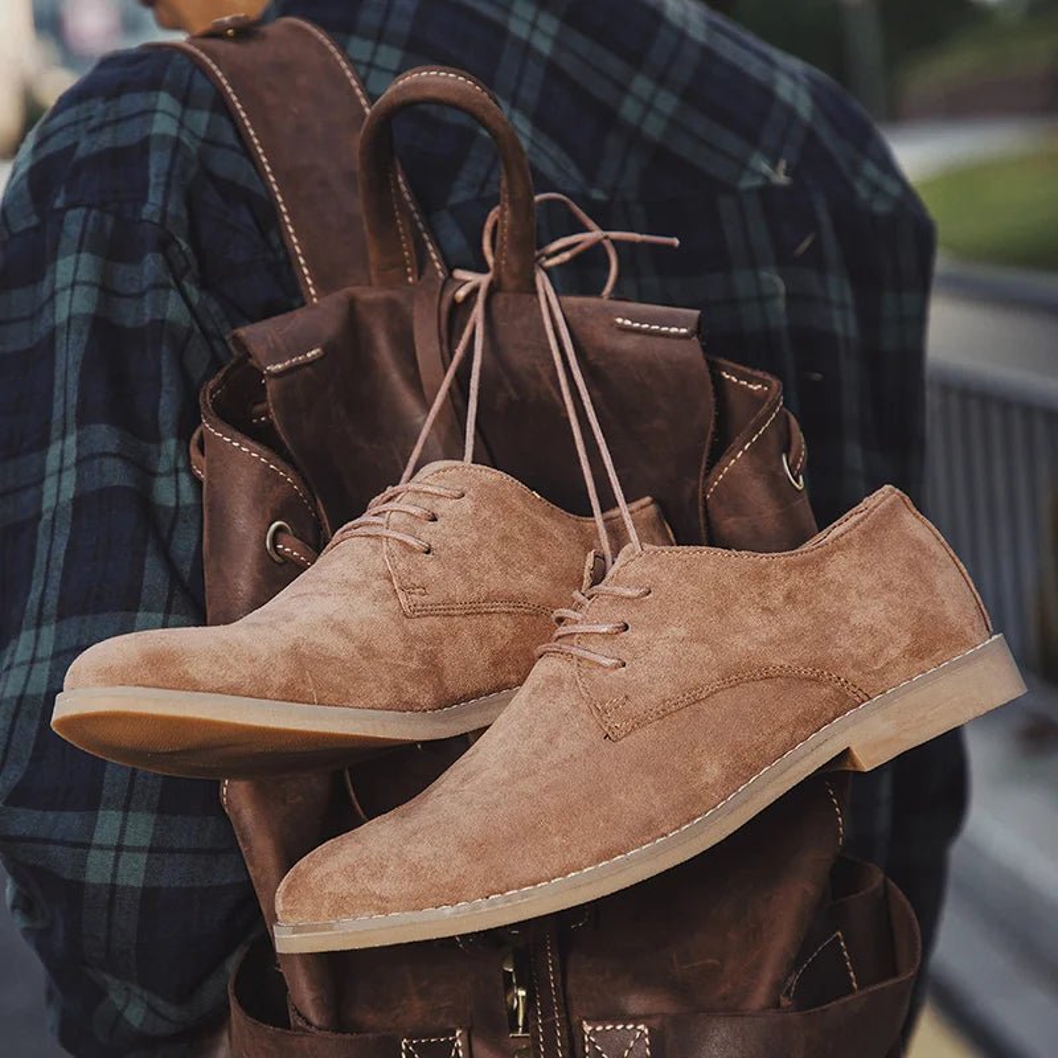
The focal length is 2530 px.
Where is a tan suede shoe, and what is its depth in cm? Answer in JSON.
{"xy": [667, 726], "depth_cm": 91.9}
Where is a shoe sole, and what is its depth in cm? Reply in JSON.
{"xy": [704, 832], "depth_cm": 91.2}
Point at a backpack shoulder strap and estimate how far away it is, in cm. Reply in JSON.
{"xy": [302, 140], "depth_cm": 110.2}
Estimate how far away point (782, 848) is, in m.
0.991
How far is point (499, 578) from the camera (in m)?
0.945
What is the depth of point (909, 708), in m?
0.963
